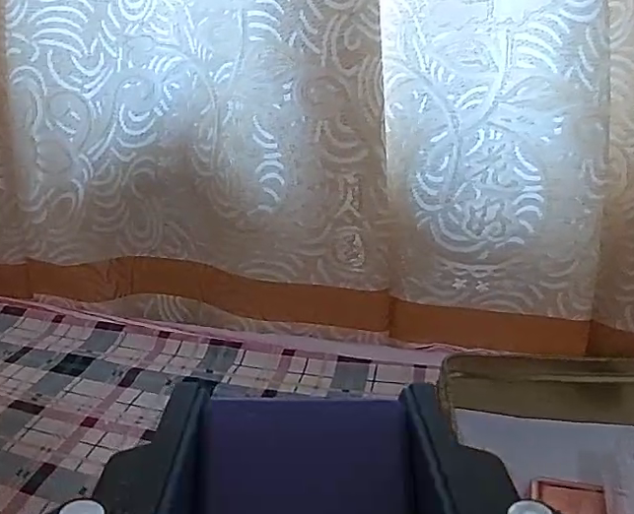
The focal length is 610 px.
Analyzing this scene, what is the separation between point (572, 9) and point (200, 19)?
0.242 m

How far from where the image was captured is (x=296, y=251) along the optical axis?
0.404 metres

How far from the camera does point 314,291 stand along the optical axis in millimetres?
413

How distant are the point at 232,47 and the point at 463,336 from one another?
9.79 inches

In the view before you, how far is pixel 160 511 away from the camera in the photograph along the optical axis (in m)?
0.077

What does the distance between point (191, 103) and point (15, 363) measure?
0.214m

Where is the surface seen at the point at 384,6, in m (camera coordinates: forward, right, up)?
(0.347, 0.042, 0.153)

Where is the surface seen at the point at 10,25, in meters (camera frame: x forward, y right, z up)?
(0.356, -0.209, 0.159)

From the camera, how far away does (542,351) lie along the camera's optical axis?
0.400 meters

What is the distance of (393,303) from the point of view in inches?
16.43

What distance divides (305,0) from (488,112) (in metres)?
0.128

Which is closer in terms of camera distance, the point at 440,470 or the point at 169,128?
the point at 440,470

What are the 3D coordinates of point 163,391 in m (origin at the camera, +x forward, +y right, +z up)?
(0.340, -0.089, -0.079)

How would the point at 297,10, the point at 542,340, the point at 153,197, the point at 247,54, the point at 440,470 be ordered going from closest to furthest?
the point at 440,470 < the point at 297,10 < the point at 247,54 < the point at 542,340 < the point at 153,197

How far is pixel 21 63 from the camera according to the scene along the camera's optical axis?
365 millimetres

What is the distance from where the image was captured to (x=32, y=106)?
0.379 metres

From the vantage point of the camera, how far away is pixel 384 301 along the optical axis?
0.412m

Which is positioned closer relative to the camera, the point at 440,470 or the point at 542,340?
the point at 440,470

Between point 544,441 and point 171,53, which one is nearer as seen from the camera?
point 544,441

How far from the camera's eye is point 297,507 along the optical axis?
9.5cm

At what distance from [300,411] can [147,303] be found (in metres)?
0.364

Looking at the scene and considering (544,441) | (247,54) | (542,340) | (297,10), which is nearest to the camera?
(544,441)

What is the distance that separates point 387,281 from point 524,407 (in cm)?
13.8
